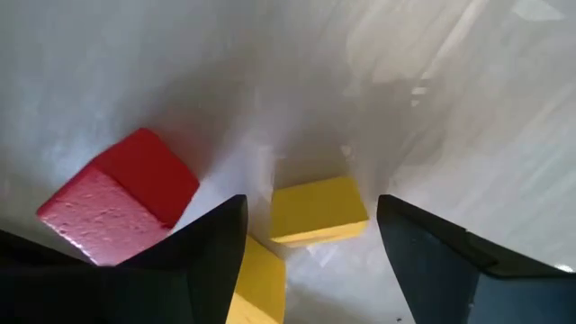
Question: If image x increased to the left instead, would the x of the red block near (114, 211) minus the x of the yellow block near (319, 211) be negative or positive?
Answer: positive

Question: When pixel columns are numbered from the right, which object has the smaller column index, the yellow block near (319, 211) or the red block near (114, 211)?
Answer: the yellow block

